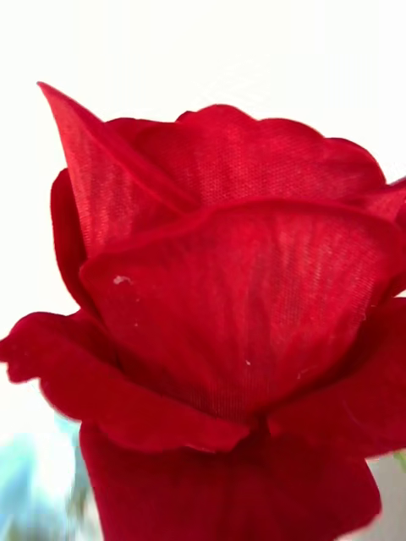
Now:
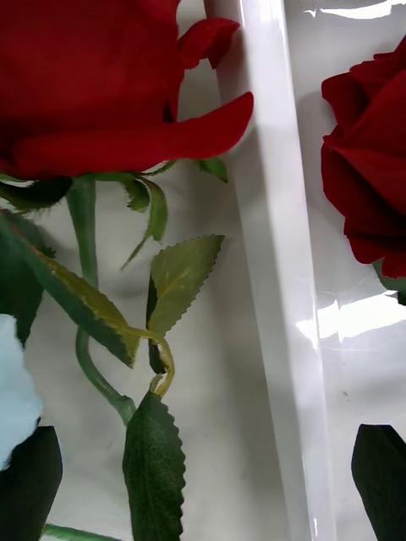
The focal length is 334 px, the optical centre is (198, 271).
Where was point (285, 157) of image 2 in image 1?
out of view
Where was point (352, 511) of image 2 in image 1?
out of view
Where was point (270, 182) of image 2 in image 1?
out of view
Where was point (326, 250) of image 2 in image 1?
out of view
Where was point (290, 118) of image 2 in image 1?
out of view
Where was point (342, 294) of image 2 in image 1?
out of view
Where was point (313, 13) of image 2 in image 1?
out of view
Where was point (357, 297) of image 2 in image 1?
out of view
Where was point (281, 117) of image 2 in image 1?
out of view
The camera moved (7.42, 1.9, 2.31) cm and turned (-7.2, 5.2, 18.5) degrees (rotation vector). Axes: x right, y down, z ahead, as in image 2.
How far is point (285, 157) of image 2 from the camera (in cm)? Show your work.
Match in image 1: out of view, so can't triangulate
Estimated depth ≈ 9.2 cm
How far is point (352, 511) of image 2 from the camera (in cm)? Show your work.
Match in image 1: out of view, so can't triangulate
Estimated depth ≈ 18.9 cm
